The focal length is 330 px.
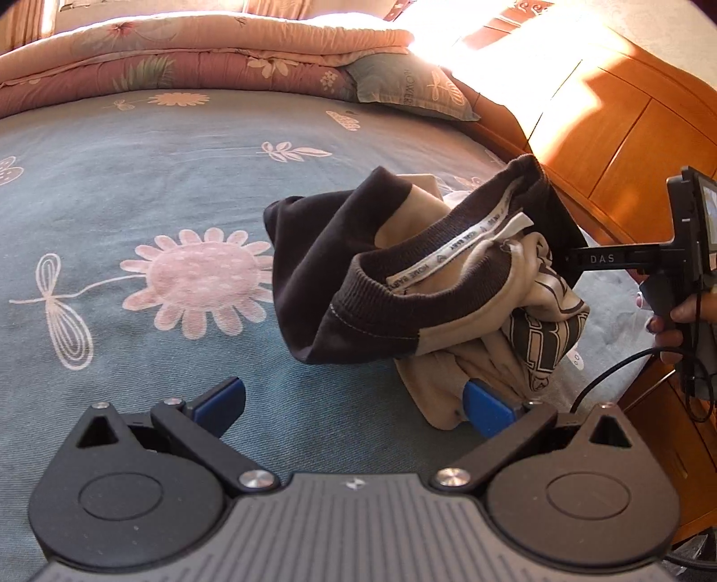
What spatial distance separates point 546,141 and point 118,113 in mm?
1082

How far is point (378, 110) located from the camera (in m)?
0.876

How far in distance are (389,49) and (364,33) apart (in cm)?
10.4

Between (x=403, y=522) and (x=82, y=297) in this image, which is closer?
(x=403, y=522)

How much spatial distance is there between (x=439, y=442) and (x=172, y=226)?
307mm

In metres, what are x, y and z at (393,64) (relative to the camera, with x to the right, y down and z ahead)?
(0.115, -0.711, 0.807)

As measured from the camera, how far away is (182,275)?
9.92 inches

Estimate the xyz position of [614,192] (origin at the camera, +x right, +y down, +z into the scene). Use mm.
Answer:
(665, -283, 631)

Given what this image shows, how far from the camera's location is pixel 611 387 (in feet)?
1.051

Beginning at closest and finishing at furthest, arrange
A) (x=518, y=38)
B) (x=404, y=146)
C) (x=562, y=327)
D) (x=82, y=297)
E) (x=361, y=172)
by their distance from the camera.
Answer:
1. (x=562, y=327)
2. (x=82, y=297)
3. (x=361, y=172)
4. (x=404, y=146)
5. (x=518, y=38)

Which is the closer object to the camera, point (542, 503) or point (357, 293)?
point (542, 503)

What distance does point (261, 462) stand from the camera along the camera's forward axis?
0.175 metres

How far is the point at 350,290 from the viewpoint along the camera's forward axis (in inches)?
5.84

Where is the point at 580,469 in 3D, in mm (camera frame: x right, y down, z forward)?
(50, 37, 54)

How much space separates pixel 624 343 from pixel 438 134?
0.754 metres

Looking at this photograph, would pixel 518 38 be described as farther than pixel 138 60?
Yes

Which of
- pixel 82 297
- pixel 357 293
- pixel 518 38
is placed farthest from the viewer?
pixel 518 38

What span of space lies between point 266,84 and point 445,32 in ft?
2.787

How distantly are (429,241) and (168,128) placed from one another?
53.0cm

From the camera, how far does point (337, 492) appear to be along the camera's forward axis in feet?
0.187

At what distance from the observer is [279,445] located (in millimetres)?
186

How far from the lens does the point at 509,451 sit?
0.068 m

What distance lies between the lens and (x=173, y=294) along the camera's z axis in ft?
0.775
